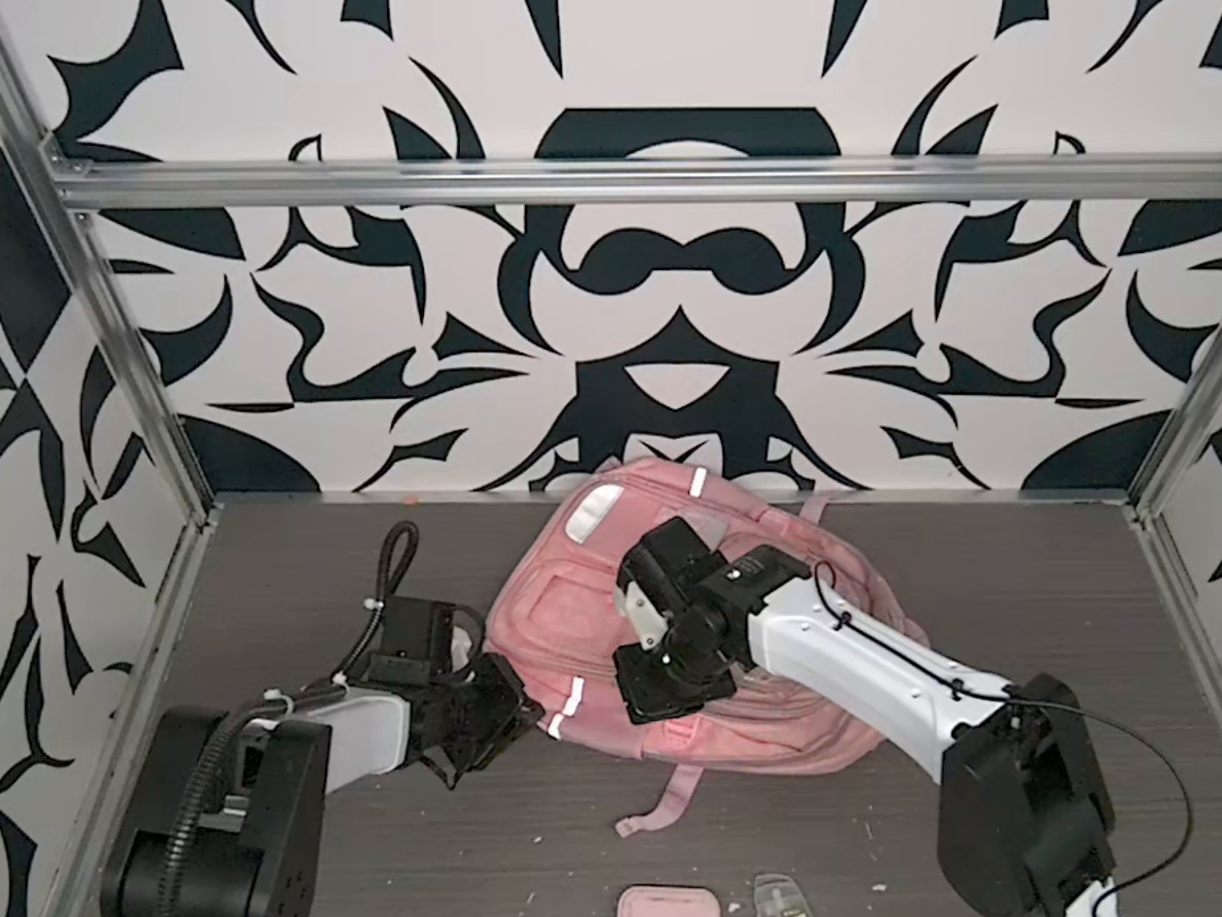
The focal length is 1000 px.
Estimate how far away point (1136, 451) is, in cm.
123.8
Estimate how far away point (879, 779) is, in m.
1.004
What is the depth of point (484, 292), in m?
1.075
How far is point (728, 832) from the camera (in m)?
0.961
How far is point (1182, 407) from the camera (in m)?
1.178
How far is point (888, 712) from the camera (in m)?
0.631
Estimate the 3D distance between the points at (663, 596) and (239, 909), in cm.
40.7
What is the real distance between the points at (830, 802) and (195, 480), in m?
0.851
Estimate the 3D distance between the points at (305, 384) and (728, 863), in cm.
71.5
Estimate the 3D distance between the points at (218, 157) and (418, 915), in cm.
73.6
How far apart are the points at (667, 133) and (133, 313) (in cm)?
59.7
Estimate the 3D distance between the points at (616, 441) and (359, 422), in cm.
30.9
